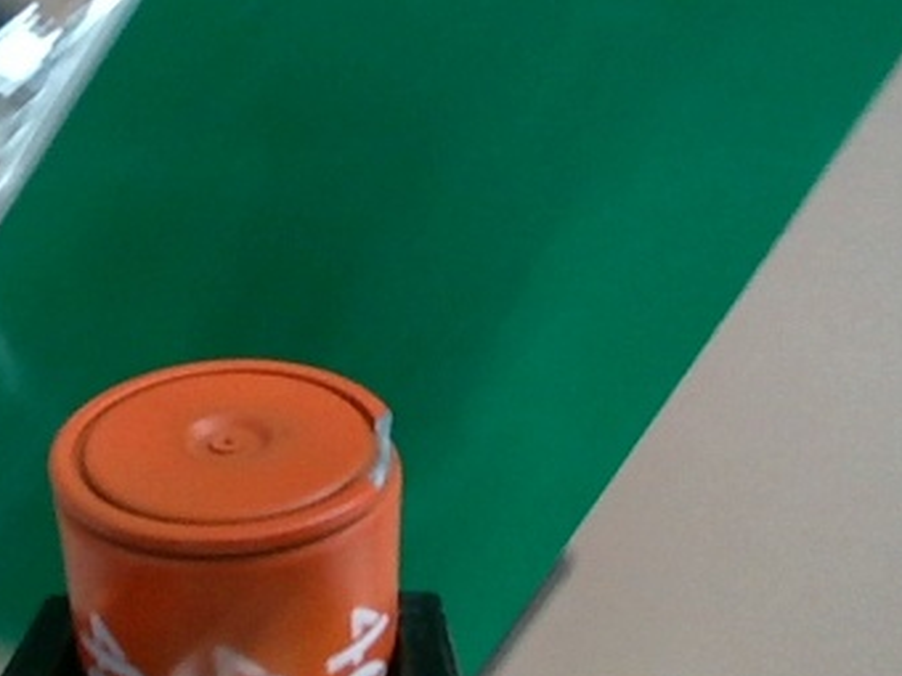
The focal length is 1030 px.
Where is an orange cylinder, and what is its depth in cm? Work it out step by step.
Location: (226, 494)
Opposite edges: (75, 622), (396, 622)
Apparent span = 396 - 75 = 321 px
True span ~ 4.2 cm
Distance from the camera = focal length * true span / apparent span = 1030 * 4.2 / 321 = 13.5 cm
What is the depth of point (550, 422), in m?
0.227
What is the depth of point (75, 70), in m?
0.184
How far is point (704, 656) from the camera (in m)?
0.359
